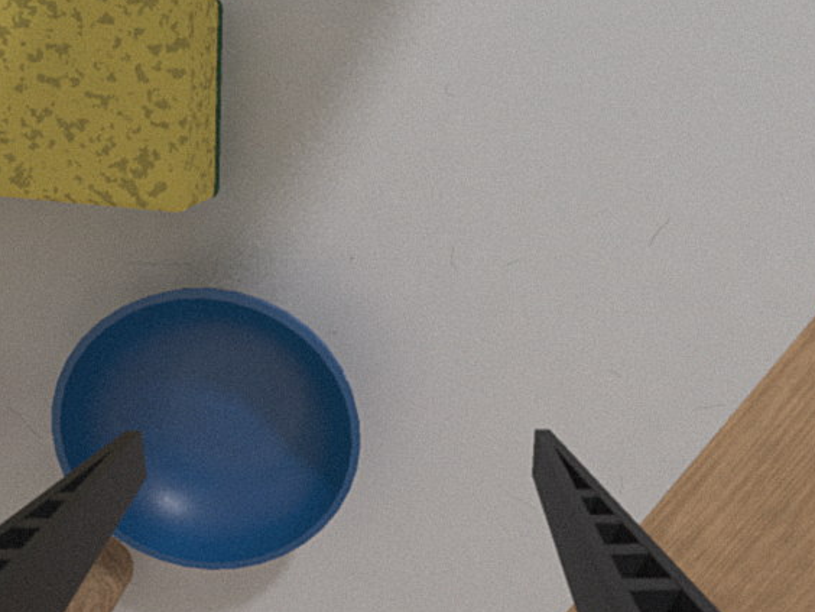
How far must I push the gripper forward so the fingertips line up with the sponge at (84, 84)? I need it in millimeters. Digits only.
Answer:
100
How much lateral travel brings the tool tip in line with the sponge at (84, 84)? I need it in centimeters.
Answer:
left by 8.0
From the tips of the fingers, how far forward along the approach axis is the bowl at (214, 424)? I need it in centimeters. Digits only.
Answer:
13.6
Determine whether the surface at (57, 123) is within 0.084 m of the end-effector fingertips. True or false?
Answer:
false
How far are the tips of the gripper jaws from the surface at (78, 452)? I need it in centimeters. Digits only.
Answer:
16.7
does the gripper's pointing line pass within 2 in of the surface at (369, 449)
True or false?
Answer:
false
